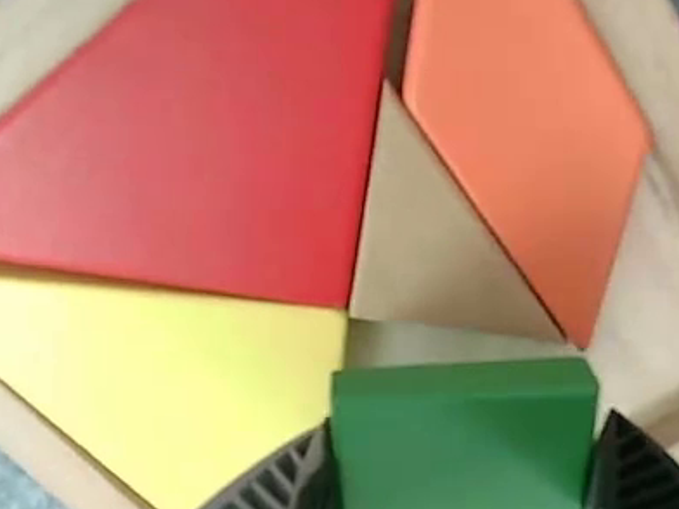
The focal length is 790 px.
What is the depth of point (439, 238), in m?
0.11
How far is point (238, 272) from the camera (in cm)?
11.3
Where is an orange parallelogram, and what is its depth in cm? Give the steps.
Pixel: (520, 106)
Endpoints: (451, 170), (619, 77)
Span in pixels = sqrt((619 - 451)**2 + (170 - 77)**2) = 192 px
Real span ~ 2.5 cm
Distance from the camera = focal length * real span / span in pixels = 790 * 2.5 / 192 = 10.3 cm
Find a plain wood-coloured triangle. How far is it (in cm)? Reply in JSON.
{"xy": [433, 227], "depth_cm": 11.1}
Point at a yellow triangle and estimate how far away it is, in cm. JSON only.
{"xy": [132, 367], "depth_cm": 11.9}
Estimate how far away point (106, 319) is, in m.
0.12
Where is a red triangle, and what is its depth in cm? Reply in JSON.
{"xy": [201, 125], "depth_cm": 10.3}
